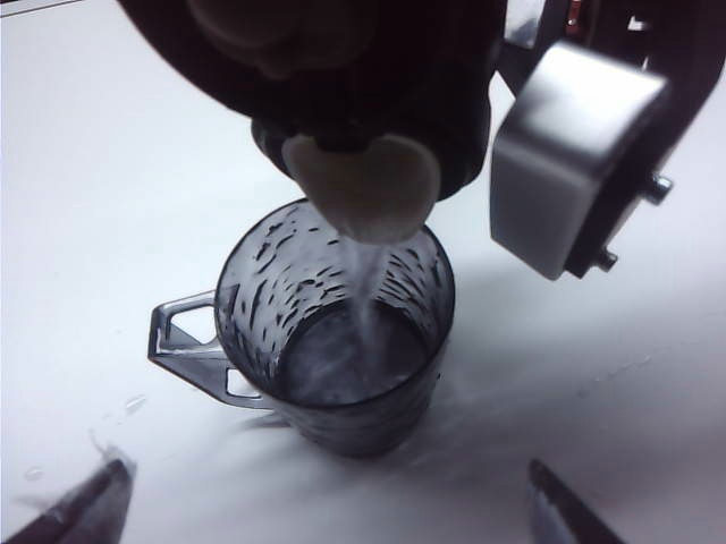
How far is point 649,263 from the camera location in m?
0.268

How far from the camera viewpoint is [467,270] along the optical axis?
272mm

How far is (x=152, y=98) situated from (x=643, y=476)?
35.3 cm

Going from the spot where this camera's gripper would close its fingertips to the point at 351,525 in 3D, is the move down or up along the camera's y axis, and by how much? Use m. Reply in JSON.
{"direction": "down", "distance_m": 0.068}

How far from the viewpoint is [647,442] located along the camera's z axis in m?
0.227

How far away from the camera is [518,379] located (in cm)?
24.3

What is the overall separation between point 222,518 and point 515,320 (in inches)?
6.38

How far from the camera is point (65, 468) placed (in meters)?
0.234

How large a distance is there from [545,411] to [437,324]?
0.083m

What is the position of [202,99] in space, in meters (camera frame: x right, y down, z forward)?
(-0.112, -0.115, 0.341)

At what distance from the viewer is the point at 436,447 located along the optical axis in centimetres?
23.0

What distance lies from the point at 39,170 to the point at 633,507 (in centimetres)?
36.8

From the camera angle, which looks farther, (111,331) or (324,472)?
(111,331)

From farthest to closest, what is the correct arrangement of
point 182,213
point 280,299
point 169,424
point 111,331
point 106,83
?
1. point 106,83
2. point 182,213
3. point 111,331
4. point 169,424
5. point 280,299

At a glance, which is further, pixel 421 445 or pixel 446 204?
pixel 446 204

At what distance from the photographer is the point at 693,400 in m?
0.235

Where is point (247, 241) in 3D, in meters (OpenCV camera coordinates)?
(-0.042, -0.011, 0.174)

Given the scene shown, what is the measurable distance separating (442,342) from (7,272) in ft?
0.854

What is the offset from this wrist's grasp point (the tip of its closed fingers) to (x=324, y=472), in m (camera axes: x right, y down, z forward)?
(-0.012, 0.050, 0.133)

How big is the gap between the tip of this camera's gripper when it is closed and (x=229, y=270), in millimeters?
93

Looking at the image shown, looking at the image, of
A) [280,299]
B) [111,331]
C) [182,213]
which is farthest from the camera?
[182,213]

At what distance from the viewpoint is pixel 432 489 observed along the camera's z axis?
223mm

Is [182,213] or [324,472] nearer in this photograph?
[324,472]

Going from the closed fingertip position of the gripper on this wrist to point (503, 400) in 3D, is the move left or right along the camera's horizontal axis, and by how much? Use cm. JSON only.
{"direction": "right", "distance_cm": 7.0}

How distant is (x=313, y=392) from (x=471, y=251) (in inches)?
4.39

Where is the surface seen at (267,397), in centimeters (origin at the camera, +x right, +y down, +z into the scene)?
(-3.1, 3.7, 15.2)

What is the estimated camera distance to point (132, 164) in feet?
1.041
